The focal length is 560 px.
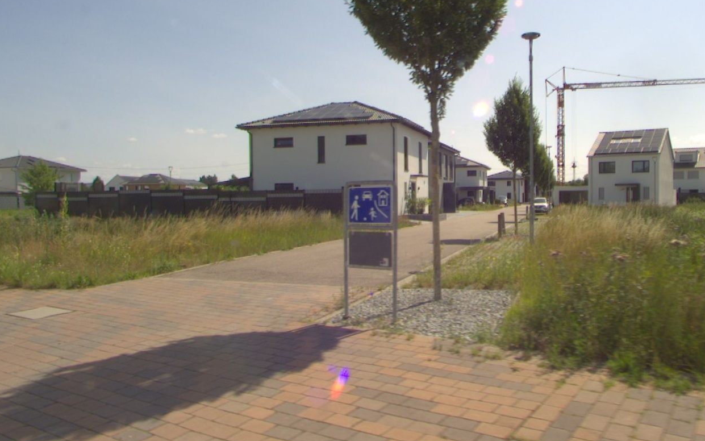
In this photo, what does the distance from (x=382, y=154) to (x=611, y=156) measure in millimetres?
37093

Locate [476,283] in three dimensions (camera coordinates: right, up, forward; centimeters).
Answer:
(209, -101, 920)

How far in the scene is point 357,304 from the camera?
7868mm

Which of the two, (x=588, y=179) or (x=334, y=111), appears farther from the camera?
(x=588, y=179)

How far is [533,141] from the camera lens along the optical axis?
20811 mm

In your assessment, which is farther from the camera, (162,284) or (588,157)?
(588,157)

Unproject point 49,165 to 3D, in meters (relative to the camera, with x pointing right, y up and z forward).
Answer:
(-25.22, 4.50, 49.50)

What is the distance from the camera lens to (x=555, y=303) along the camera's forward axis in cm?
532

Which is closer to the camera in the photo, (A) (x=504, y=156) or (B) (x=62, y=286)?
(B) (x=62, y=286)

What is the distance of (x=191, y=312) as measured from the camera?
764 centimetres

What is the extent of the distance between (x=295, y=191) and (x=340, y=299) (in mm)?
26891

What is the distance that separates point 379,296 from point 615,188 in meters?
60.2

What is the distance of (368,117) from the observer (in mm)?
36457

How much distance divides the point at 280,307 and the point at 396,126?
29185 mm

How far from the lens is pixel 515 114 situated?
68.6 feet

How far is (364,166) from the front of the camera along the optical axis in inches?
1443

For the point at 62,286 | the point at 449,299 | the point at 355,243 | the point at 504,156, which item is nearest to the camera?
the point at 449,299

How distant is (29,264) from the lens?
10.5 metres

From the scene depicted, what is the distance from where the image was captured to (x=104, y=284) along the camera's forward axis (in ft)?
33.6

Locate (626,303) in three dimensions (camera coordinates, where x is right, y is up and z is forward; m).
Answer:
(2.49, -0.72, 4.86)

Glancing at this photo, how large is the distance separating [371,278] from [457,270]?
5.93 ft

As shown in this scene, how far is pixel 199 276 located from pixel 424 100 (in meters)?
6.03

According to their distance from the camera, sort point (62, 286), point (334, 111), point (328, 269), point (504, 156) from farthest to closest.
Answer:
point (334, 111)
point (504, 156)
point (328, 269)
point (62, 286)
